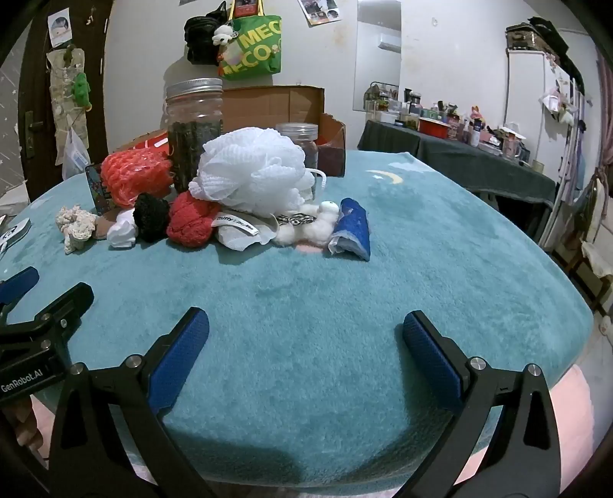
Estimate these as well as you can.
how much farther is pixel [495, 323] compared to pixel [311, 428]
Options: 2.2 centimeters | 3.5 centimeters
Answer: 3.5 centimeters
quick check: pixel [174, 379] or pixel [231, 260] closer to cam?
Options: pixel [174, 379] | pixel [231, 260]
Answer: pixel [174, 379]
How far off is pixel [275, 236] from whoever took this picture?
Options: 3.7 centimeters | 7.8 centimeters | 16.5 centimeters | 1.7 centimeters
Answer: 16.5 centimeters
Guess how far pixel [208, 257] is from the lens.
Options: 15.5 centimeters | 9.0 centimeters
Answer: 15.5 centimeters
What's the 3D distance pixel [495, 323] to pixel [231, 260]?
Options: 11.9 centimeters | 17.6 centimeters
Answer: 17.6 centimeters
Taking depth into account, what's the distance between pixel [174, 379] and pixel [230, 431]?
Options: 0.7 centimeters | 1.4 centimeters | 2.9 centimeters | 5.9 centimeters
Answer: 2.9 centimeters
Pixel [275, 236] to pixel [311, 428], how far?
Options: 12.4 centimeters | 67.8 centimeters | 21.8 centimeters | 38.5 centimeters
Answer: 12.4 centimeters
